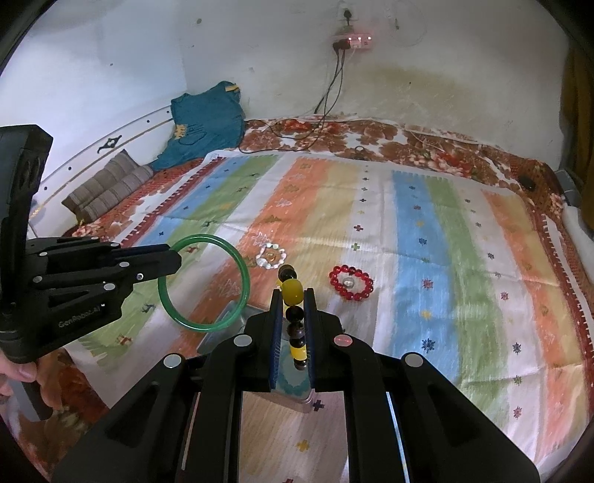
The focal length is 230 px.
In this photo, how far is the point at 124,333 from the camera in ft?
0.976

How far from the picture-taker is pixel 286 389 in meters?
0.197

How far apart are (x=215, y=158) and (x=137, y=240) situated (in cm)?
50.0

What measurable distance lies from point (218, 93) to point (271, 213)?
0.936 meters

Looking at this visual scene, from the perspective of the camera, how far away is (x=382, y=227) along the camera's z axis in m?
0.468

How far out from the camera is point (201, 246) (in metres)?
0.465

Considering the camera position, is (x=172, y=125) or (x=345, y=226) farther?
(x=172, y=125)

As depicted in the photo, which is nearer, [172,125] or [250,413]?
[250,413]

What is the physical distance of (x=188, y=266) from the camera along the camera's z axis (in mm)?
422

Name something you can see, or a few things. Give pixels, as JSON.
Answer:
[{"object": "yellow-and-black bead bracelet", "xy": [293, 294]}]

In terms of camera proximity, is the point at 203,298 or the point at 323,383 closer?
the point at 323,383

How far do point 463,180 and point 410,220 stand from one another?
1.289 feet

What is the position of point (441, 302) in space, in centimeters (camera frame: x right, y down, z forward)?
(24.7, 10.0, 32.2)

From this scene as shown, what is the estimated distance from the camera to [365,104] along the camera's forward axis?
2.818 feet

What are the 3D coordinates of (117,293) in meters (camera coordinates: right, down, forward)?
(-0.092, 0.026, 0.088)

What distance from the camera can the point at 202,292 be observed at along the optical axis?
37.1 cm

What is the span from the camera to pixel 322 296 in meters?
0.359

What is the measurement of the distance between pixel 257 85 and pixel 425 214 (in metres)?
1.012
